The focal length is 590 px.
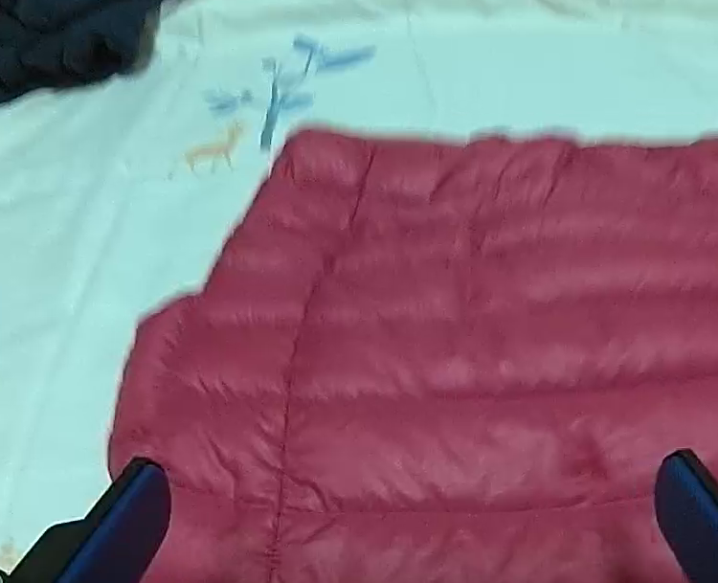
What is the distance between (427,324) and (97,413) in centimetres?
18.7

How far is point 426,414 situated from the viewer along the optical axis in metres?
0.17

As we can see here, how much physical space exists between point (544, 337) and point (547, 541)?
67 mm

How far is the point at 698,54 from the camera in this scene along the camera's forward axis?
0.52 metres

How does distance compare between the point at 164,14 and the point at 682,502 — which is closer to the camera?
the point at 682,502

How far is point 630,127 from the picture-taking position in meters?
0.42

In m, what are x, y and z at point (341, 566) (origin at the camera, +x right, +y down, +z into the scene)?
(-0.006, 0.076, 0.152)

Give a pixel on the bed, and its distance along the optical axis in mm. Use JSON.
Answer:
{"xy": [518, 54], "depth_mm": 533}

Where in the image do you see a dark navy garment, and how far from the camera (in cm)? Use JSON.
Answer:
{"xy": [68, 15], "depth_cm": 56.1}

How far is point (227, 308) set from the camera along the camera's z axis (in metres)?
0.23

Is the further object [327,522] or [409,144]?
[409,144]

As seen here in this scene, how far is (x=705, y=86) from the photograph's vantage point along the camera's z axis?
467 mm

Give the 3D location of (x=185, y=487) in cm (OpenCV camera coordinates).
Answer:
(-5.6, 6.2, 17.5)

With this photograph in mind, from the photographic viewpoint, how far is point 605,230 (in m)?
0.22

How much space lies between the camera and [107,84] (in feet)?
1.98

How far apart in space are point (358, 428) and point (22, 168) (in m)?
0.48

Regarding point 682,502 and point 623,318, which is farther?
point 623,318

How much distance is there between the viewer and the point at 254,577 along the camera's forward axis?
0.510ft

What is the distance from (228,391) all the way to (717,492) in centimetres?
15.4
